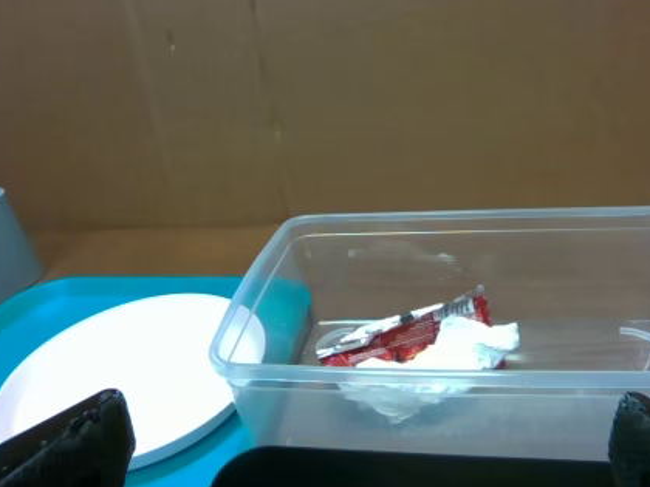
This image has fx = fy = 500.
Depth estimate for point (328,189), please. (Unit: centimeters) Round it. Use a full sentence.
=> Point (328,189) lies at roughly 63cm from the camera.
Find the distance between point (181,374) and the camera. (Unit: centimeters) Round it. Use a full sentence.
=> Along the camera's viewing axis, point (181,374) is 39cm out.
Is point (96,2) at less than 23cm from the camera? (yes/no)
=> no
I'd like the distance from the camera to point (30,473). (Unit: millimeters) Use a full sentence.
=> The range from the camera to point (30,473) is 72mm.
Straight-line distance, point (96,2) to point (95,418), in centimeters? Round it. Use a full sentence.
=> The vector from point (96,2) to point (95,418) has a length of 60cm.
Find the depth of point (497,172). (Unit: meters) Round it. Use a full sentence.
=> The distance between the lens and point (497,172) is 0.58m.
